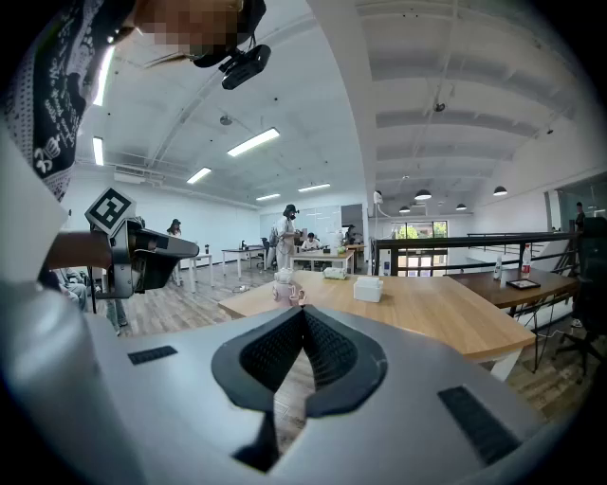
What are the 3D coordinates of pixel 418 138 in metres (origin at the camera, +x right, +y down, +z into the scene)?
(2.925, -2.548, 2.639)

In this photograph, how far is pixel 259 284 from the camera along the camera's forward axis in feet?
10.371

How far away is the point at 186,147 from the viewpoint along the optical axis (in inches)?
111.76

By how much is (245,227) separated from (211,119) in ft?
14.576

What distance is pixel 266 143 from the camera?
11.295 ft

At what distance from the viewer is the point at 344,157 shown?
4.289 m

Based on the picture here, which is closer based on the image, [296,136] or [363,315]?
[363,315]

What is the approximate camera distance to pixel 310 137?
3.343 meters

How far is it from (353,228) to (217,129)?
17.322 ft

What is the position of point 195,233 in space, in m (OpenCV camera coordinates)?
(-3.808, -0.175, 4.381)

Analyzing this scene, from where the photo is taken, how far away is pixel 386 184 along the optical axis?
5.206 metres

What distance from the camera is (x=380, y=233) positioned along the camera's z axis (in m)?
5.660

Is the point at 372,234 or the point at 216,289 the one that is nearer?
the point at 216,289

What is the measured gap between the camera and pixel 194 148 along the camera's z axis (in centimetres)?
298.8

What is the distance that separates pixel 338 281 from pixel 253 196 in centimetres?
607.1

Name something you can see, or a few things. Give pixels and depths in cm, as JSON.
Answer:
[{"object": "pink holder", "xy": [287, 288], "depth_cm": 52.3}]

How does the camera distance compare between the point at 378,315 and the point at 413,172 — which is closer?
the point at 378,315

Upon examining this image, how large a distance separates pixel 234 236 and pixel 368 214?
5.585 meters
